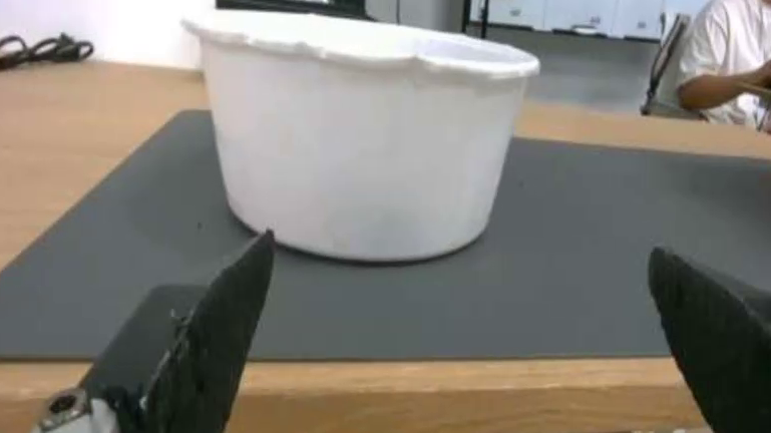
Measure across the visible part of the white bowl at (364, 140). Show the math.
Physical size: about 18.5 cm
Opposite edges: (213, 122), (504, 158)
Size in pixels = sqrt((504 - 213)^2 + (158 - 122)^2) = 293 px
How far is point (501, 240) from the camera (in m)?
0.366
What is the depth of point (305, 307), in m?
0.264
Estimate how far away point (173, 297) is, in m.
0.097
